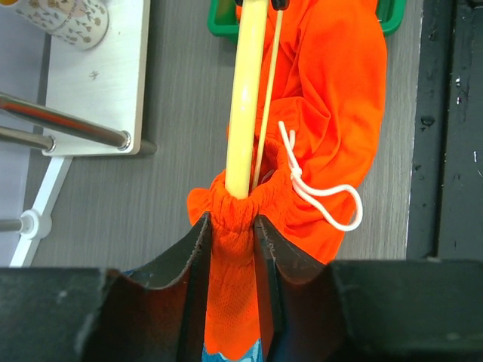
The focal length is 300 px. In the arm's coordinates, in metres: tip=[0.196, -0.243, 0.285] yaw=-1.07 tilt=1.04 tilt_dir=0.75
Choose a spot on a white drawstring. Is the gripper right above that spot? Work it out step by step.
White drawstring: at (304, 191)
Spot straight below the gripper: (235, 218)
Gap right in the image ≈ 0.009 m
Gap up in the image ≈ 0.025 m
Image right, in the arm's axes = (cos(yaw), sin(yaw)) = (cos(-1.07), sin(-1.07)) = (0.480, -0.877)
Image up, in the arm's axes = (-sin(yaw), cos(yaw)) = (0.877, 0.480)
Move = gap right × image right + gap up × image up = 0.009 × (0.480, -0.877) + 0.025 × (0.877, 0.480) = (0.026, 0.004) m
New position = tip + move = (0.196, -0.243) + (0.026, 0.004) = (0.222, -0.239) m
Length of the move = √(0.026² + 0.004²) = 0.026 m
Lined up (within 0.02 m)? 0.026 ≥ 0.02, so no
